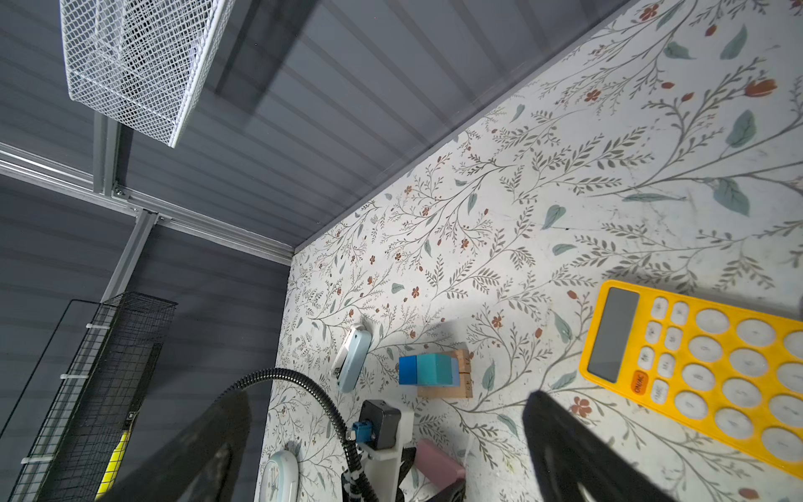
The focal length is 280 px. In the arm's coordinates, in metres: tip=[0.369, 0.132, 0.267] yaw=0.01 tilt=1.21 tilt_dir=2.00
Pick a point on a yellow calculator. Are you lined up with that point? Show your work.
Yellow calculator: at (707, 361)
Going straight down, the gripper lands at: (599, 419)
Offset right in the picture ≈ 0.081 m
Offset up in the picture ≈ 0.031 m
Picture right, in the arm's axes = (cos(yaw), sin(yaw)) = (cos(0.01), sin(0.01)) = (1.000, 0.010)
Picture up, in the arm's axes = (-sin(yaw), cos(yaw)) = (-0.010, 1.000)
Move = offset right × picture right + offset up × picture up = 0.081 × (1.000, 0.010) + 0.031 × (-0.010, 1.000) = (0.081, 0.032) m
New position = tip + move = (0.369, 0.132) + (0.081, 0.032) = (0.450, 0.164) m
Length of the move = √(0.081² + 0.032²) = 0.087 m
Lined up (within 0.02 m)? 0.087 ≥ 0.02, so no
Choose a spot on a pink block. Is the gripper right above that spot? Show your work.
Pink block: at (441, 469)
Going straight down, the gripper lands at: (599, 419)
Offset right in the picture ≈ -0.167 m
Offset up in the picture ≈ -0.041 m
Picture right, in the arm's axes = (cos(yaw), sin(yaw)) = (cos(0.01), sin(0.01)) = (1.000, 0.010)
Picture up, in the arm's axes = (-sin(yaw), cos(yaw)) = (-0.010, 1.000)
Move = offset right × picture right + offset up × picture up = -0.167 × (1.000, 0.010) + (-0.041) × (-0.010, 1.000) = (-0.167, -0.043) m
New position = tip + move = (0.369, 0.132) + (-0.167, -0.043) = (0.202, 0.089) m
Length of the move = √((-0.167)² + (-0.043)²) = 0.172 m
Lined up (within 0.02 m)? 0.172 ≥ 0.02, so no
